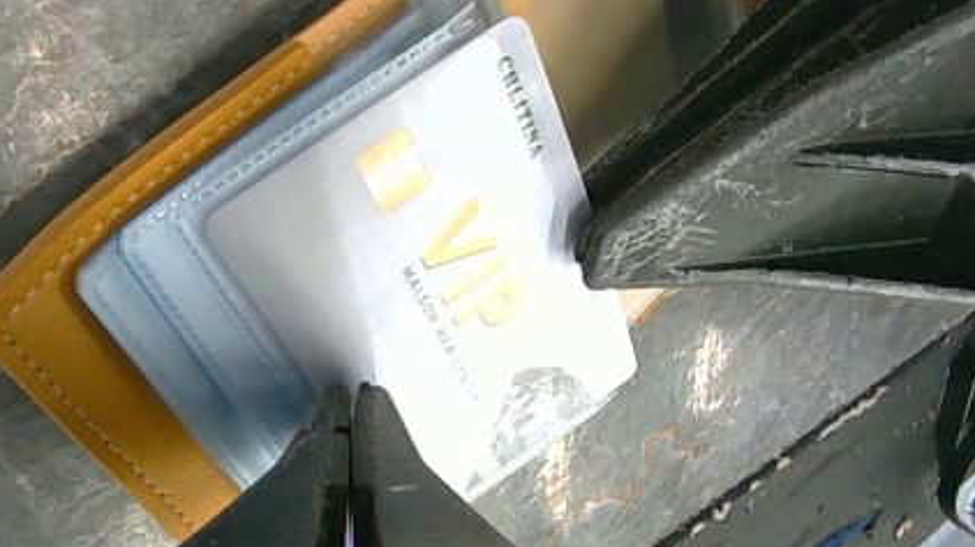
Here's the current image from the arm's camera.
Find the true width of the white credit card.
=> Looks like 5.5cm.
Please report the distance between the lens and the white credit card.
=> Around 14.2cm.
